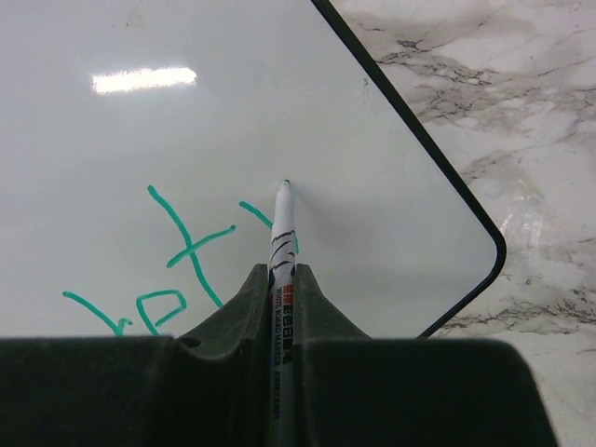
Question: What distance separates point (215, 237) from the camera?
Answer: 17.8 cm

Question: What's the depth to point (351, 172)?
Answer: 17.4 cm

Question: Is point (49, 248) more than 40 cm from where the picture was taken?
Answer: Nope

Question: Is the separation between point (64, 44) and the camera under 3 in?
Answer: Nope

